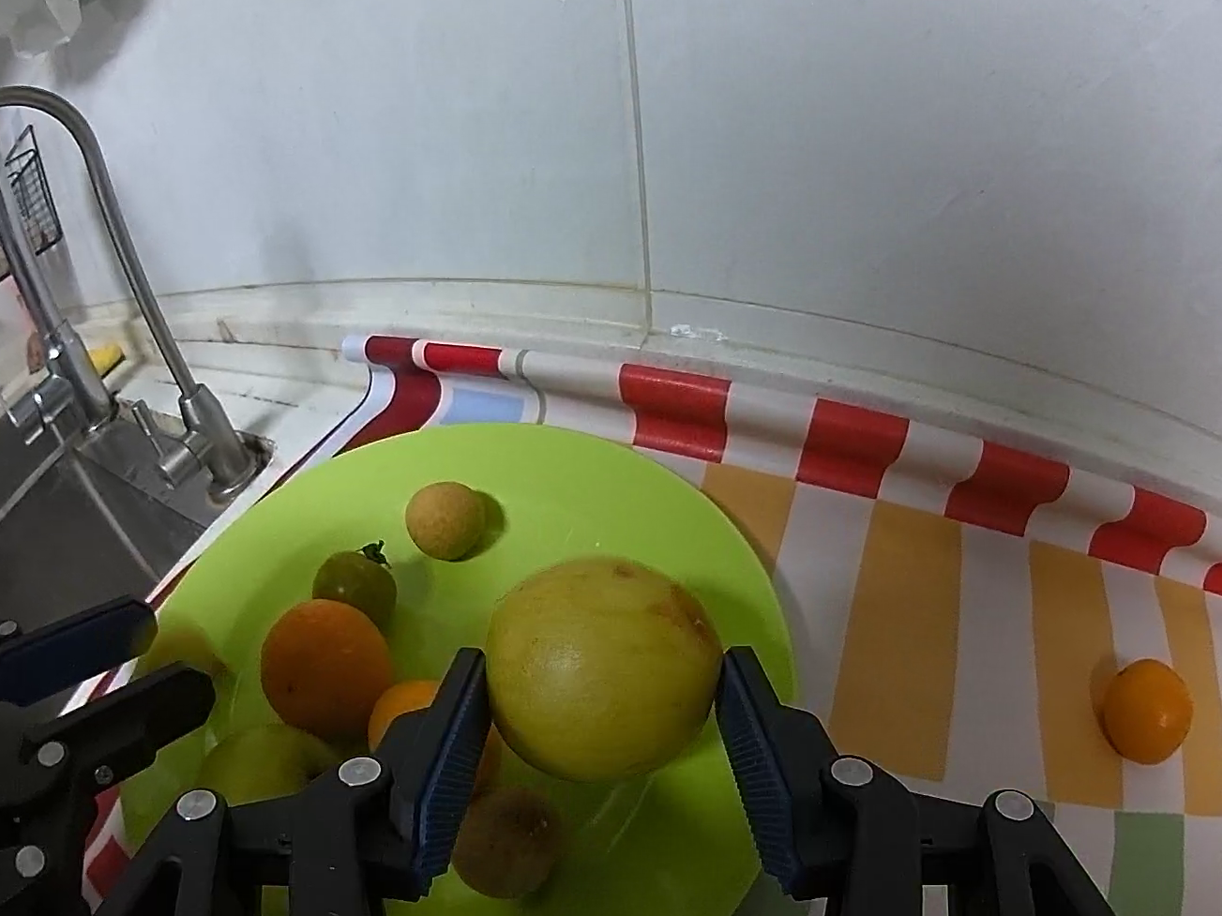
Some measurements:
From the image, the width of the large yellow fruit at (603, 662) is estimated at 4.5 cm.
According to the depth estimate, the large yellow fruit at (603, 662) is 10.0 cm from the camera.
